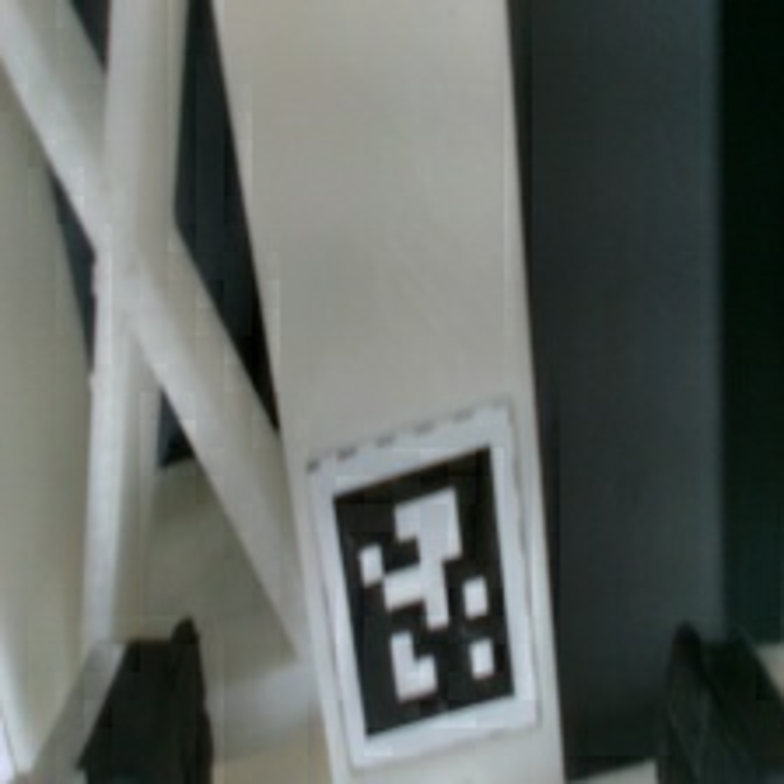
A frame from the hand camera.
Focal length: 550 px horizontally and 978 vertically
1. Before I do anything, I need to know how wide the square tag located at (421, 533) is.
I'd say 2.5 cm.
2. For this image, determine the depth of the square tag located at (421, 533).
Looks like 6.9 cm.
